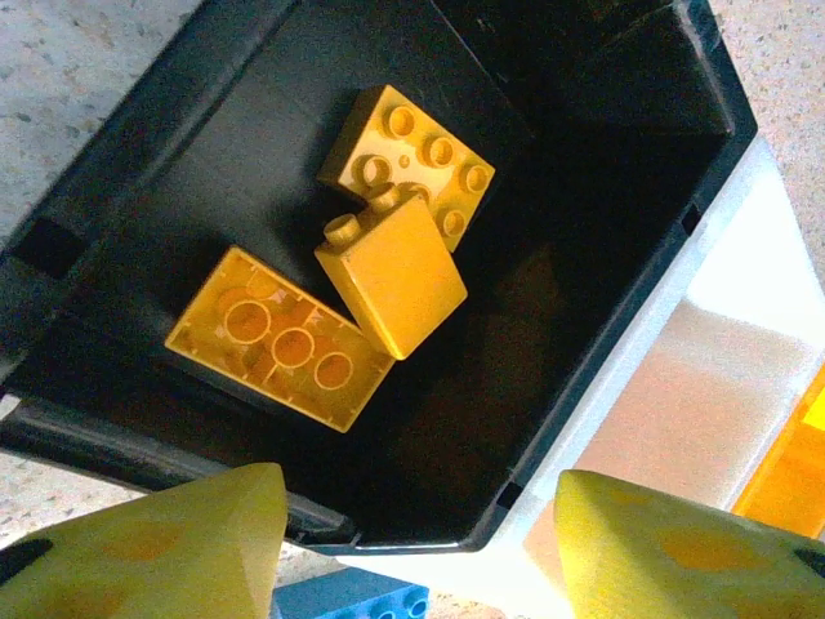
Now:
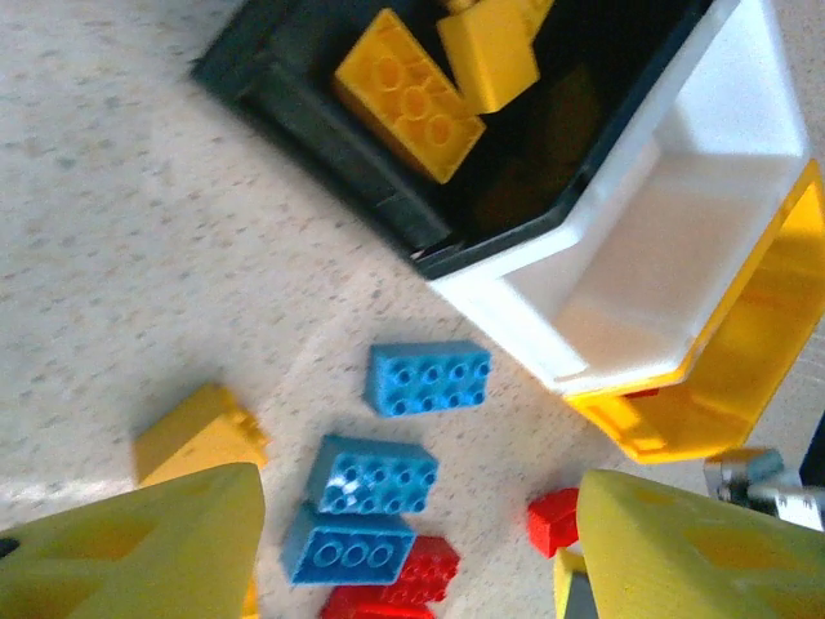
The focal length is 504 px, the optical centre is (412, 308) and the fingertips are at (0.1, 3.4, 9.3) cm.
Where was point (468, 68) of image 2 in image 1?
[361, 310]
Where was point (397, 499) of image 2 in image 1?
out of view
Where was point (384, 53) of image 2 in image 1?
[238, 299]
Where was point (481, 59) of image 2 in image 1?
[374, 311]
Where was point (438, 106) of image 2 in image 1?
[330, 343]
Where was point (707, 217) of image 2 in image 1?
[716, 400]
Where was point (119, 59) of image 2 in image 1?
out of view
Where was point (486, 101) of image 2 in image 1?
[390, 346]
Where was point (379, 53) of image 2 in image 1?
[230, 302]
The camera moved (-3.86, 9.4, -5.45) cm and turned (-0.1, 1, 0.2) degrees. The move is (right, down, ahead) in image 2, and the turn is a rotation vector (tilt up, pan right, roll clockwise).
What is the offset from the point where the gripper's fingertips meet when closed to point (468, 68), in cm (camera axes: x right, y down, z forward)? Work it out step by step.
In image 1: (361, 310)
Lens distortion: small
Without the rotation = (361, 310) rotated by (0.1, -1, -0.2) degrees = (352, 309)
Shift in y = 309 - 68 = 241 px
Pixels from centre = 309 - 308 = 1 px
Depth = (focal length * move down - pixels from centre * move ahead) / shift = (504 * 9.4 - 1 * (-5.45)) / 241 = (4737.6 - (-5.45)) / 241 = 4743.05 / 241 = 19.7 cm
Right of the camera = (x - centre x) * depth / focal length = (468 - 412) * 19.7 / 504 = 2.2 cm
Down from the camera = (y - centre y) * depth / focal length = (68 - 308) * 19.7 / 504 = -9.4 cm
From the fingertips = (right, down, depth) - fingertips = (2.2, -9.4, 19.7) - (0.1, 3.4, 9.3) = (2.1, -12.8, 10.4) cm
Is that point where the fingertips would close? no
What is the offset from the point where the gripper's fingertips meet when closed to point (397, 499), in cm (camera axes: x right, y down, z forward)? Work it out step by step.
In image 1: out of view, so can't triangulate
Depth by eye ≈ 25.6 cm
Right of the camera = (x - centre x) * depth / focal length = (397 - 412) * 25.6 / 504 = -0.8 cm
Down from the camera = (y - centre y) * depth / focal length = (499 - 308) * 25.6 / 504 = 9.7 cm
From the fingertips = (right, down, depth) - fingertips = (-0.8, 9.7, 25.6) - (0.1, 3.4, 9.3) = (-0.9, 6.3, 16.3) cm
Is that point where the fingertips would close? no
